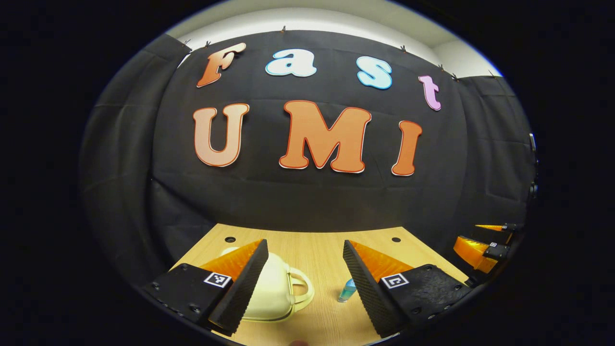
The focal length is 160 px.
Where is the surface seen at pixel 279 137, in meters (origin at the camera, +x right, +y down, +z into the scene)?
(-0.114, -0.183, 0.619)

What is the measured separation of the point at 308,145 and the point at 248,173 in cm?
30.1

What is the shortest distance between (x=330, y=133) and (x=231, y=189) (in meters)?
0.55

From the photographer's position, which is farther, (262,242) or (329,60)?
(329,60)

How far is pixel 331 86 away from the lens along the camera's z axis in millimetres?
560

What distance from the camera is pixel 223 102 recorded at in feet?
1.83

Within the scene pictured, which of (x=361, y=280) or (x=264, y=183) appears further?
(x=264, y=183)

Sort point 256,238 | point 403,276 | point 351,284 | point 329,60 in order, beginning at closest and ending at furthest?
point 403,276
point 351,284
point 329,60
point 256,238

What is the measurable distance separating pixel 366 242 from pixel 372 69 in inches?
38.28

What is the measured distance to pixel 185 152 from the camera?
60.5 cm

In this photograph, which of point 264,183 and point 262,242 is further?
point 264,183

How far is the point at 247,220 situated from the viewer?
739 mm

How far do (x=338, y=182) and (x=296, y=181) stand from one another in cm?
18.9

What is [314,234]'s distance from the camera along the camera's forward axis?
773 mm

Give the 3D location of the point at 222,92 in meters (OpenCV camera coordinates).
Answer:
(-0.400, -0.447, 0.542)

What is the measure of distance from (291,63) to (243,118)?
1.209 ft

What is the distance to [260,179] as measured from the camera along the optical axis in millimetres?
672

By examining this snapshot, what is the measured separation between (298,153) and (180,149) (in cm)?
63.8

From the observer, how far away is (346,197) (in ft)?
2.31

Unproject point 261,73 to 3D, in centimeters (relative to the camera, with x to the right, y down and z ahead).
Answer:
(-20.5, -52.3, 52.9)

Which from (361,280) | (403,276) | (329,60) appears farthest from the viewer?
(329,60)

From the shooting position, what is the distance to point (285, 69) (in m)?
0.53

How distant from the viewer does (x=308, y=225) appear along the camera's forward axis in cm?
74.7
